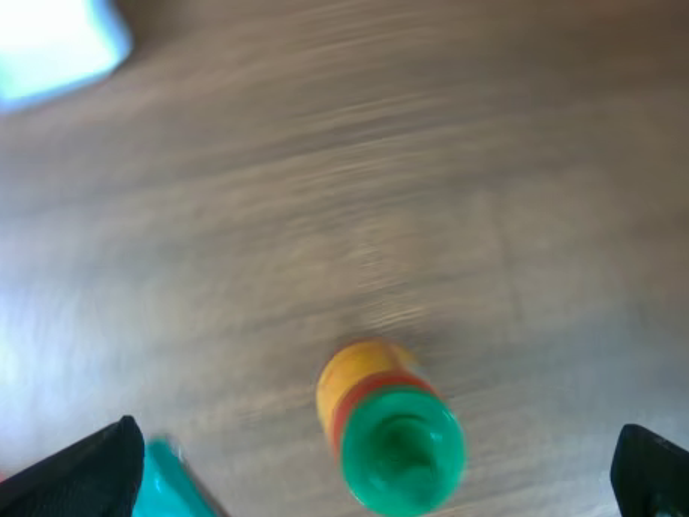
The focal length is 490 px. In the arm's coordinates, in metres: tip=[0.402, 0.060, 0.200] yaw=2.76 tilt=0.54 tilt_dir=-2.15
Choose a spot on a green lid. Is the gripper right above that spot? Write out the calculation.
Green lid: pixel (403, 450)
Where the gripper would land: (340, 363)
Offset right in the picture ≈ 0.017 m
Offset up in the picture ≈ -0.017 m
Picture right, in the arm's axes = (cos(yaw), sin(yaw)) = (cos(2.76), sin(2.76)) = (-0.928, 0.372)
Picture up, in the arm's axes = (-sin(yaw), cos(yaw)) = (-0.372, -0.928)
Move = offset right × picture right + offset up × picture up = 0.017 × (-0.928, 0.372) + (-0.017) × (-0.372, -0.928) = (-0.009, 0.022) m
New position = tip + move = (0.402, 0.060) + (-0.009, 0.022) = (0.393, 0.082) m
Distance to move = √((-0.009)² + 0.022²) = 0.024 m
Lined up (within 0.02 m)? 0.024 ≥ 0.02, so no
